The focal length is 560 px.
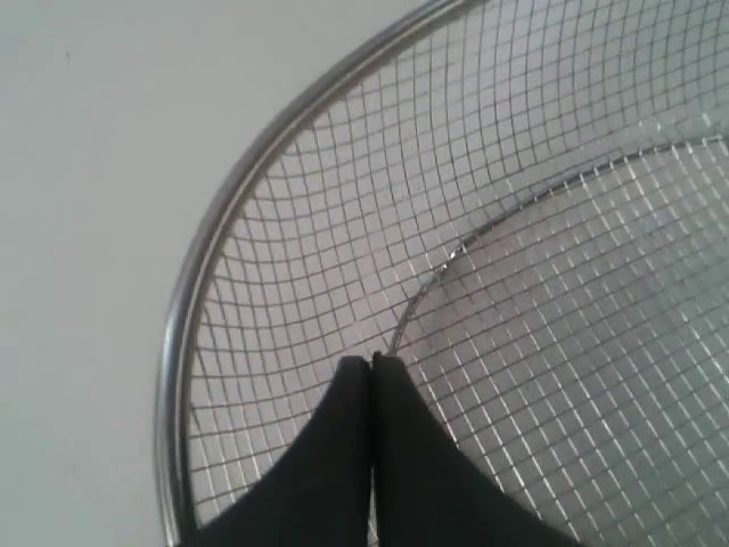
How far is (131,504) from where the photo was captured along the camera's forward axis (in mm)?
172

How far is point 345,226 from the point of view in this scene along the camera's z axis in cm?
19.7

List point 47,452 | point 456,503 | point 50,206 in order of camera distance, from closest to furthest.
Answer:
point 456,503, point 47,452, point 50,206

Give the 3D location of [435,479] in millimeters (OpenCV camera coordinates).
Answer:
(9, 30, 73)

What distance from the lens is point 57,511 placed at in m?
0.171

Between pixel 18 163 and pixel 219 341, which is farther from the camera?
pixel 18 163

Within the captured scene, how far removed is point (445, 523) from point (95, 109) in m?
0.220

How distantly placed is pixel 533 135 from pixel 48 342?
18.3 centimetres

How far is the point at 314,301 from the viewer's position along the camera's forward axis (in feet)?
0.628

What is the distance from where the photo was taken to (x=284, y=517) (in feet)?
0.209

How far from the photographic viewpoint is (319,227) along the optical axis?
0.196m

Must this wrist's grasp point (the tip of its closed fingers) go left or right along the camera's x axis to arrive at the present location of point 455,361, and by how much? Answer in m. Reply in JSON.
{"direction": "right", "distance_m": 0.029}

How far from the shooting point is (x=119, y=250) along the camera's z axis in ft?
0.670

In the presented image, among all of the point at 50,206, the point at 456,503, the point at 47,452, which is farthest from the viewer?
the point at 50,206

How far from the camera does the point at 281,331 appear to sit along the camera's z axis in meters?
0.188

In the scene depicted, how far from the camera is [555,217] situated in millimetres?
202

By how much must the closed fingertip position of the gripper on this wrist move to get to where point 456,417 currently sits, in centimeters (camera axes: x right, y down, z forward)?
(2.8, 2.2, 5.8)

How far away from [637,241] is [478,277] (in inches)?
2.22

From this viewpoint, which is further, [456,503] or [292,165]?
[292,165]

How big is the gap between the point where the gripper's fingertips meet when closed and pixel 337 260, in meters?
0.081

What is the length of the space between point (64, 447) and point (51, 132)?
120 mm

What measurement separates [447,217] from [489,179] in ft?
0.067

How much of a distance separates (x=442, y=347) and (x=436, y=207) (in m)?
0.050

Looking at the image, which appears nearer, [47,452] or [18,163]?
[47,452]

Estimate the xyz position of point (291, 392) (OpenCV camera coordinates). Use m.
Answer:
(-0.023, 0.047, 0.183)

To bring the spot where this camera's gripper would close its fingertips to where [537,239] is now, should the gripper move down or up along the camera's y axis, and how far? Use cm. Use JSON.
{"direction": "up", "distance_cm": 3.5}

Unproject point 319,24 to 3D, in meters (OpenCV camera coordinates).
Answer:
(-0.018, -0.095, 0.239)
